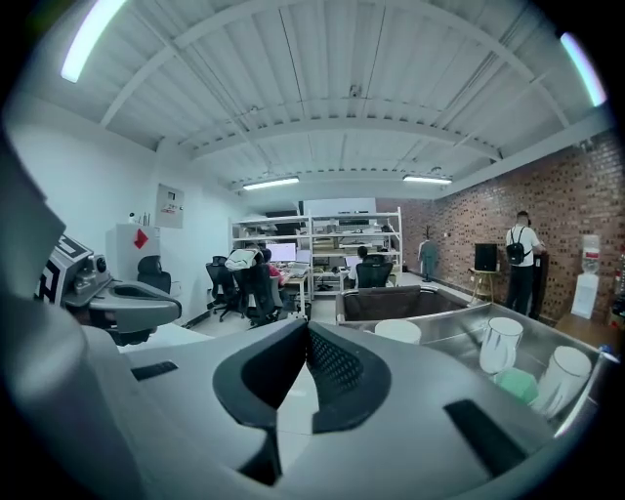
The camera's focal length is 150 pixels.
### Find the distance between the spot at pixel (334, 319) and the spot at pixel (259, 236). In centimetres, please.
The distance is about 240.2 centimetres.

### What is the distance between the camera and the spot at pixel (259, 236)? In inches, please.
132.5 inches, roughly.

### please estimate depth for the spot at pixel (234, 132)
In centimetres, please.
Roughly 167.7 centimetres.

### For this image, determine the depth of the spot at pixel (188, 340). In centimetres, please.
The camera is 61.5 centimetres from the spot at pixel (188, 340).

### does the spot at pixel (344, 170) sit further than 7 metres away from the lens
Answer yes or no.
no

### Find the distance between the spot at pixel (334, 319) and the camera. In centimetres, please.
Somewhere near 224.3 centimetres.

